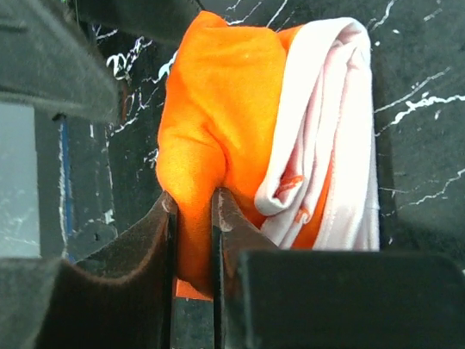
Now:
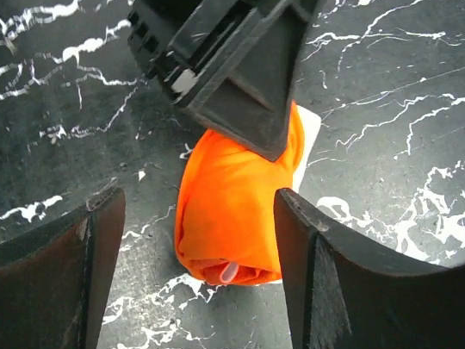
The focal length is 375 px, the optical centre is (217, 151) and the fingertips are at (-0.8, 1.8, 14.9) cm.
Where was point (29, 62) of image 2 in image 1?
[138, 89]
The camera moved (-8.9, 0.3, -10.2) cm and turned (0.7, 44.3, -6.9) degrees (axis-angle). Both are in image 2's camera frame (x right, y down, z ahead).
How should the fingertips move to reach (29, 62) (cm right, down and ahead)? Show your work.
Same point in image 1: (138, 89)
Lens distortion: small
With the camera's turn undone = (138, 89) rotated by (-0.7, -44.3, 6.9) degrees = (-321, 8)
Disparity in x = -321 - 29 = -350 px
Pixels from centre = -321 - 217 = -538 px
Depth = (focal length × move right - pixels from centre × move ahead) / disparity = (375 × (-8.9) - (-538) × (-10.2)) / (-350) = (-3337.5 - 5487.6) / (-350) = -8825.1 / (-350) = 25.2 cm
Right of the camera ≈ -12.8 cm
Down from the camera ≈ -6.0 cm
From the fingertips = (right, down, depth) - fingertips = (-12.8, -6.0, 25.2) - (-0.8, 1.8, 14.9) = (-12.0, -7.8, 10.3) cm
Is that point where the fingertips would close? no
